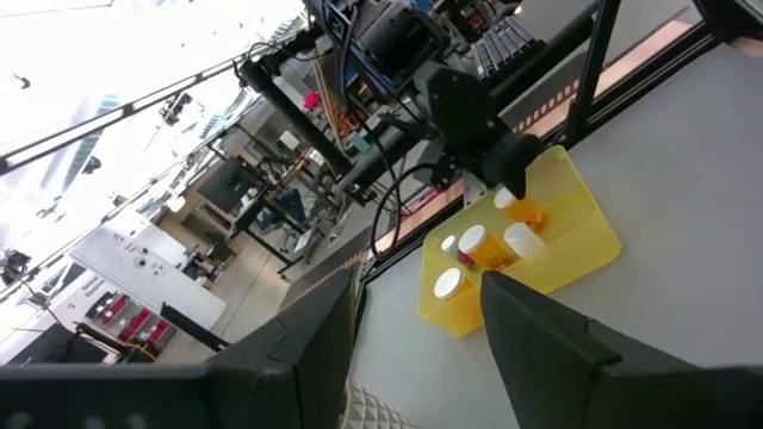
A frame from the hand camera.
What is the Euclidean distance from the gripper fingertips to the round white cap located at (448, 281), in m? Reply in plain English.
From the end effector fingertips to the round white cap located at (448, 281) it is 0.401 m.
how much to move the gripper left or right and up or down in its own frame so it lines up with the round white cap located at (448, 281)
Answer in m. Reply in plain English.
The in-plane displacement from the gripper axis to the round white cap located at (448, 281) amounts to 0.071 m to the right and 0.192 m down.
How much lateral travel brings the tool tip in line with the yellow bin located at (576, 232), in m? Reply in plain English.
The arm's lateral step to align the jaws with the yellow bin located at (576, 232) is 0.185 m to the right.
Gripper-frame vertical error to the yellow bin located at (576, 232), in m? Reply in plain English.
The up/down offset of the yellow bin located at (576, 232) from the tool axis, in the end effector's frame, is 0.093 m down.
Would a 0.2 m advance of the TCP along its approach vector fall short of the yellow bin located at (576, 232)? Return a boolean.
True
